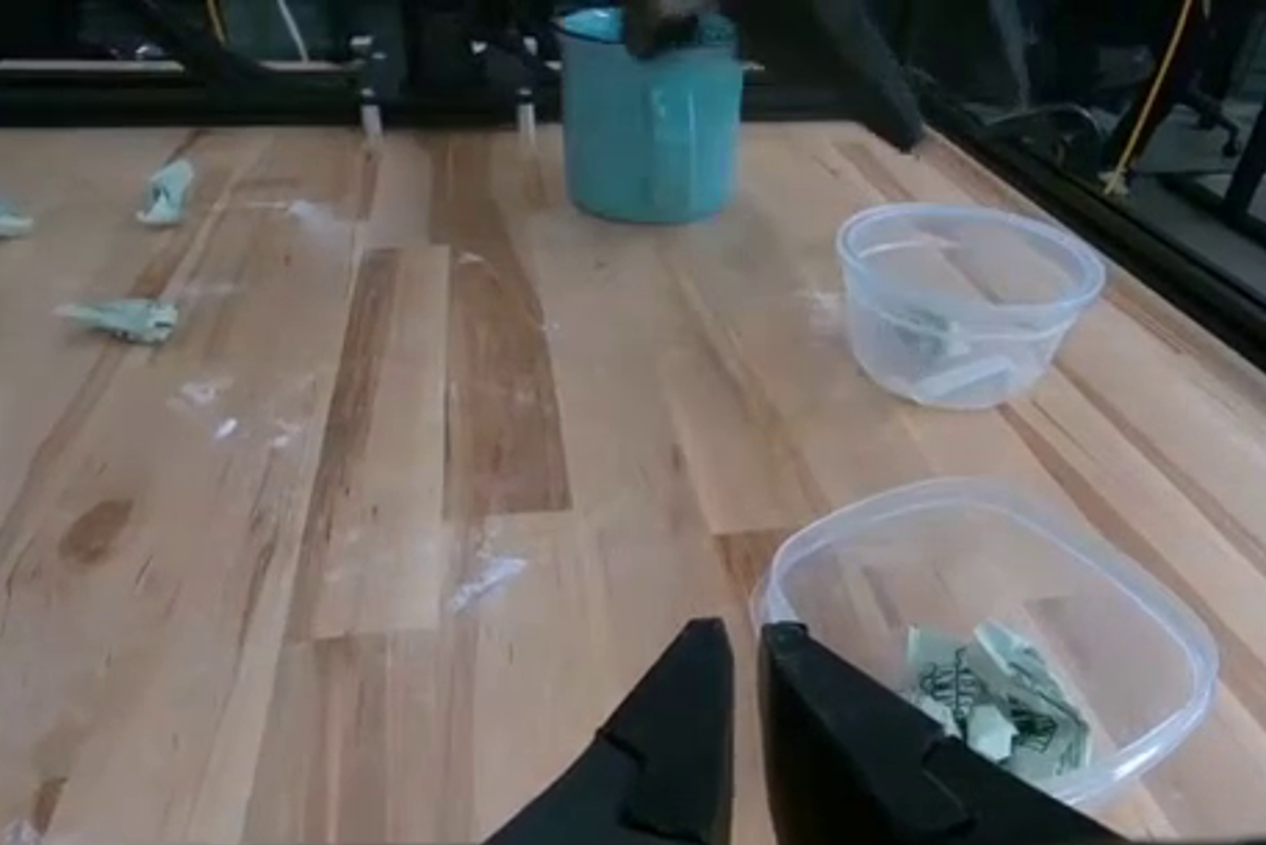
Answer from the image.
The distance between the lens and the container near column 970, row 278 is 40.1 cm.
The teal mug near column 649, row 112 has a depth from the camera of 46.4 cm.
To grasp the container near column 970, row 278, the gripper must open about 8.5 cm.
